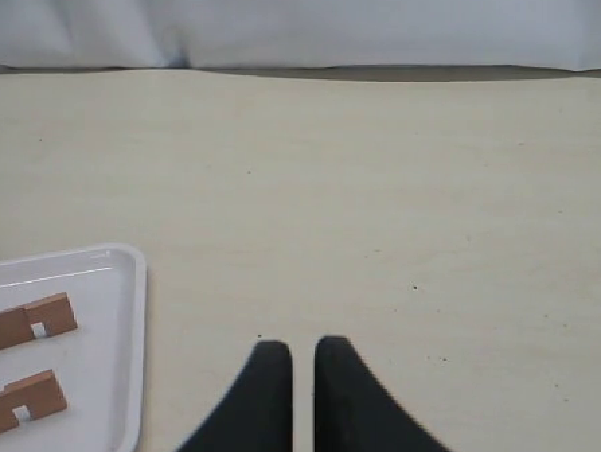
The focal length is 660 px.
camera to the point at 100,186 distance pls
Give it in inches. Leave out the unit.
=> 20.7
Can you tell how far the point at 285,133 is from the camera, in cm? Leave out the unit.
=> 58.2
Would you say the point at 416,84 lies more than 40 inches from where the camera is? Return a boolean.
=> False
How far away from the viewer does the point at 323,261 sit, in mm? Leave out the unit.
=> 435
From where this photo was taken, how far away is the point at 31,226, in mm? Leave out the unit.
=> 486
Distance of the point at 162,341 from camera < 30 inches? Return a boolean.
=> True
